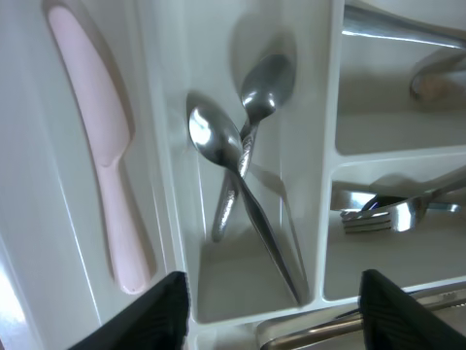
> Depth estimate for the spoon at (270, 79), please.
18.3 cm.
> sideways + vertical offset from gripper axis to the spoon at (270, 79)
0.3 cm left, then 4.2 cm up.
